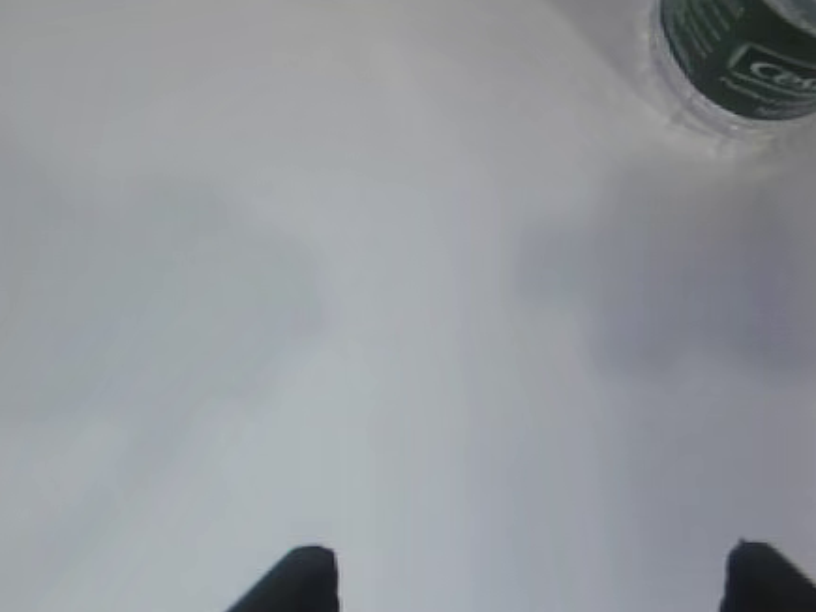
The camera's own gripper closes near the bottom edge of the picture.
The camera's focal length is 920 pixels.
Operator: Q: in the gripper's frame, how should the end effector translate to align with the bottle at [768, 32], in mm? A rough figure will do. Number only. Positive means right and up.
Robot: [53, 68]
Operator: How deep is the bottle at [768, 32] relative to the fingertips, in the gripper's pointing direction, in mm? A rough figure will do. Number only.
Robot: 115
